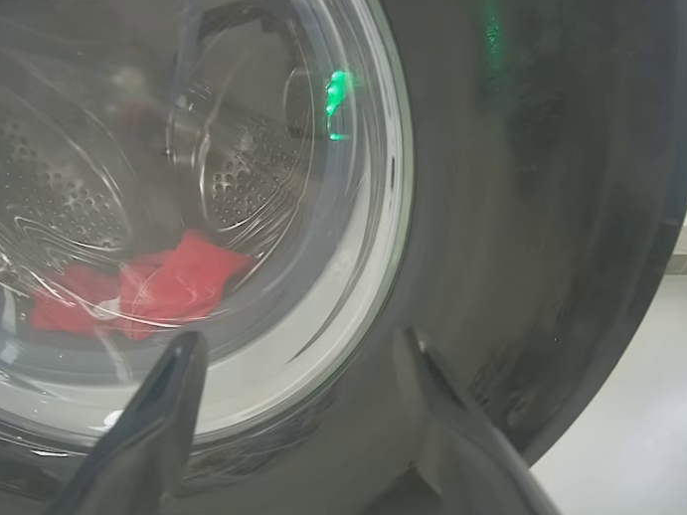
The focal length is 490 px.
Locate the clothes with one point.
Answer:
[171,281]

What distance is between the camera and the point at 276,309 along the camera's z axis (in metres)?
0.330

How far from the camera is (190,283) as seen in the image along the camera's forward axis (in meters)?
0.358

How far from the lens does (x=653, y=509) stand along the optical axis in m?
0.685

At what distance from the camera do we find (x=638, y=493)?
2.318 ft

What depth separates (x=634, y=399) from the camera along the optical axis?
91.8 cm

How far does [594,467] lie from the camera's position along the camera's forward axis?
0.742 meters

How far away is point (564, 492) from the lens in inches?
27.05

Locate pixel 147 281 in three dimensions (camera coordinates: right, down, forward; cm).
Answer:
(-14.8, 1.9, 35.3)

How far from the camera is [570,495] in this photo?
26.86 inches
